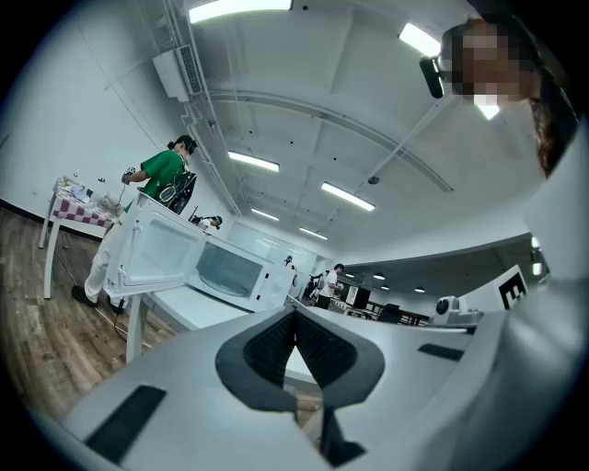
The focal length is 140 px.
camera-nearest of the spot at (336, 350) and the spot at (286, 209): The spot at (336, 350)
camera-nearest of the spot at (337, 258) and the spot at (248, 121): The spot at (248, 121)
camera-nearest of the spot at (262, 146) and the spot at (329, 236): The spot at (262, 146)
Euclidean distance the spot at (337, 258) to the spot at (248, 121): 18 ft
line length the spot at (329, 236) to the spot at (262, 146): 14 ft
